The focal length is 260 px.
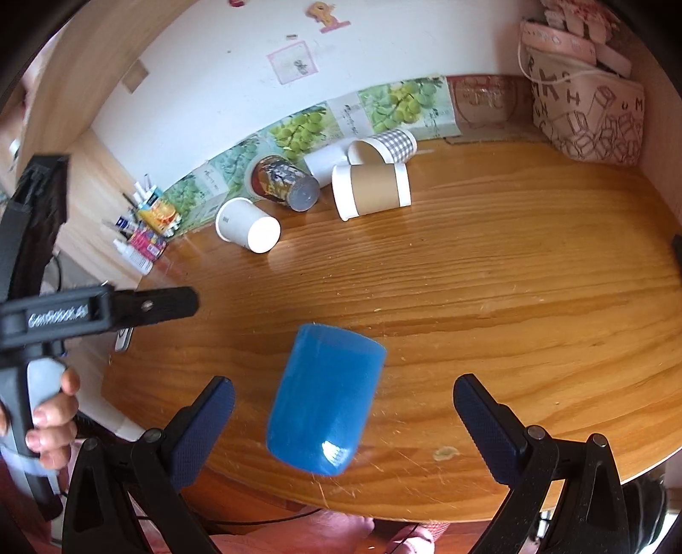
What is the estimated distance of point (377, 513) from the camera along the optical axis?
0.152 metres

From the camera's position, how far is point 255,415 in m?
0.235

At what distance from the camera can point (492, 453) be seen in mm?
69

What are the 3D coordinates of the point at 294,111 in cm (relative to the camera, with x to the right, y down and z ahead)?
(-9.5, -35.6, 39.4)

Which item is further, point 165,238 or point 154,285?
point 165,238

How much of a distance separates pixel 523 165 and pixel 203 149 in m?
0.627

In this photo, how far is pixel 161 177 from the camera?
1.714 feet

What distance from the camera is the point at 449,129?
14.37 inches

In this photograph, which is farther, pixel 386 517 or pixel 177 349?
pixel 177 349

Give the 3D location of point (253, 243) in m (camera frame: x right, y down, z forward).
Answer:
(-0.123, -0.077, 0.333)

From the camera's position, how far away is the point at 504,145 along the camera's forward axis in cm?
30.4

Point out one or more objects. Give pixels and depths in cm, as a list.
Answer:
- wooden desk [512, 273]: 21.1 cm
- blue plastic cup [324, 396]: 15.7 cm

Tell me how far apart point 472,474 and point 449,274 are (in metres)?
0.178

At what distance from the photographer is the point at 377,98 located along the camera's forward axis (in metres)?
0.358

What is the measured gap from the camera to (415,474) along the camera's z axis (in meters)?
0.160

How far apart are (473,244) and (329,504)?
27.7cm

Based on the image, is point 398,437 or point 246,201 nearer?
point 398,437

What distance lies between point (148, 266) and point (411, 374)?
68.4 centimetres
